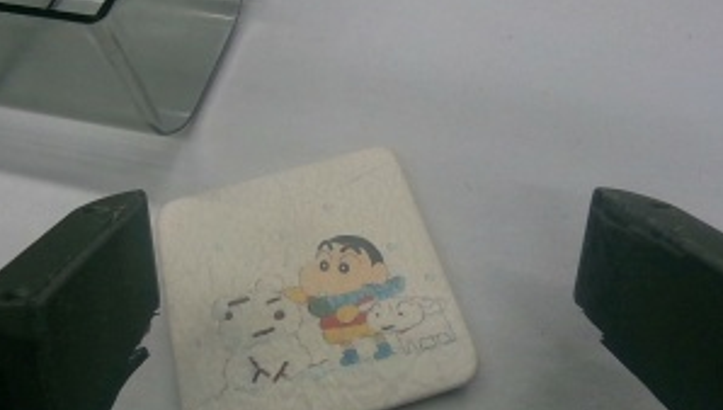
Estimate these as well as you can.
point (x=413, y=44) vs the small square tile seen at (x=309, y=297) nearer:
the small square tile seen at (x=309, y=297)
camera-to-point (x=362, y=185) distance:
12 cm
point (x=280, y=42) depth from viewpoint:
15 cm
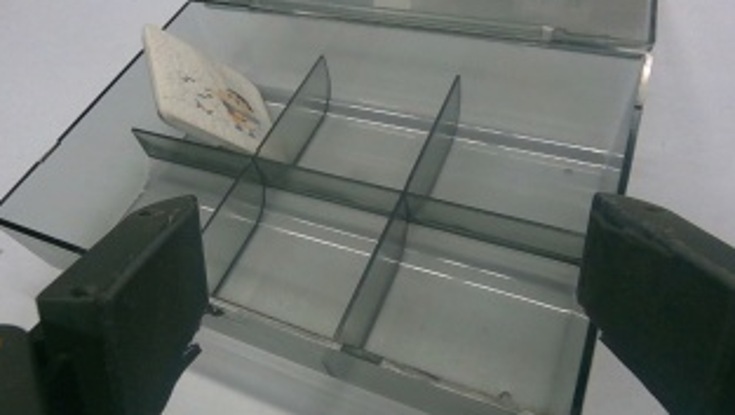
point (x=66, y=118) vs the small white card seen at (x=205, y=90) nearer:
the small white card seen at (x=205, y=90)
camera-to-point (x=487, y=85) distance:
20 cm
point (x=329, y=78) depth from viewpoint:
22 cm
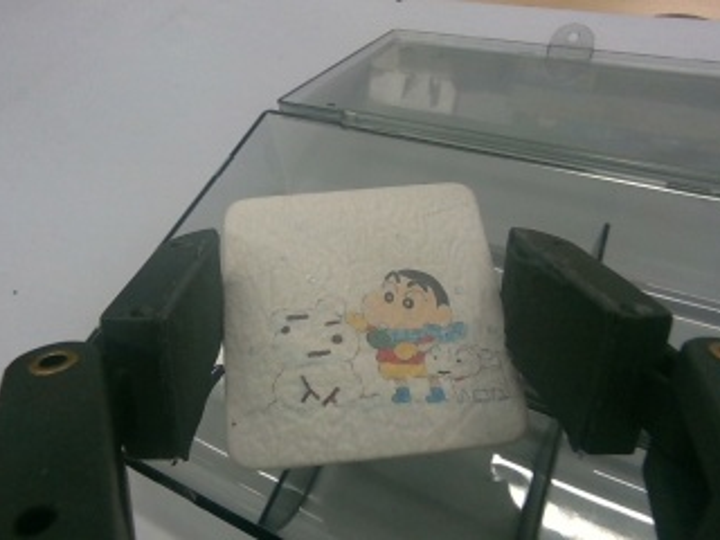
point (x=428, y=82) vs point (x=381, y=376) nearer:
point (x=381, y=376)
camera-to-white square packet seen at (x=363, y=322) distance:
9 cm
point (x=5, y=311) depth from viewpoint:
19 cm
